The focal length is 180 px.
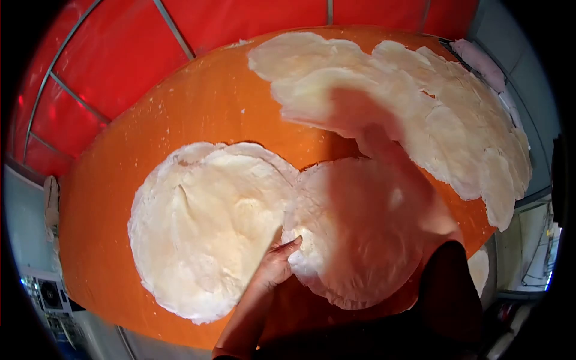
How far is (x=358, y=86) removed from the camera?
20.79 inches

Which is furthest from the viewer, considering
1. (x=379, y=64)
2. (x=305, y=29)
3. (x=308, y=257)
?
(x=305, y=29)

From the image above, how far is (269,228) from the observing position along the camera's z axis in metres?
0.419

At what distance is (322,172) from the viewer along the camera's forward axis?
0.454m

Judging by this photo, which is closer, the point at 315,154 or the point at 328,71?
the point at 315,154

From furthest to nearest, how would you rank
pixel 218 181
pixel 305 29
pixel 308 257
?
pixel 305 29 → pixel 218 181 → pixel 308 257

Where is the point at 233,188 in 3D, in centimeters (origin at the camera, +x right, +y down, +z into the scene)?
(-13.0, 1.9, 44.9)

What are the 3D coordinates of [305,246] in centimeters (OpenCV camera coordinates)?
(3.9, 12.8, 34.3)

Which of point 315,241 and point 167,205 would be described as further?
point 167,205

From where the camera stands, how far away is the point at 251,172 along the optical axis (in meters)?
0.469

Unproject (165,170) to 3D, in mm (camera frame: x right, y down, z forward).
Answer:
(-362, -34, 471)

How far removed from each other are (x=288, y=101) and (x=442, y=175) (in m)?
0.565

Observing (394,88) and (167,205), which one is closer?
(167,205)

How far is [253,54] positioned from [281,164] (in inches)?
21.09

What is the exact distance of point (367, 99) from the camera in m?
0.505

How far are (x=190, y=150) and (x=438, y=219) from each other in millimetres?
649

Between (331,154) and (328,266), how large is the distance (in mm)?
294

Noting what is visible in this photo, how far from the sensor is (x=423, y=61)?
613 millimetres

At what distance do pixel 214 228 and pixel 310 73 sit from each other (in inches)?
23.15

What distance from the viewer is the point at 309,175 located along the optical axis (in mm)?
447

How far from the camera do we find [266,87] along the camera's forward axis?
59.2 cm

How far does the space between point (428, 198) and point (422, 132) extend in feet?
1.140

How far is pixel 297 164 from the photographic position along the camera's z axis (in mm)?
492
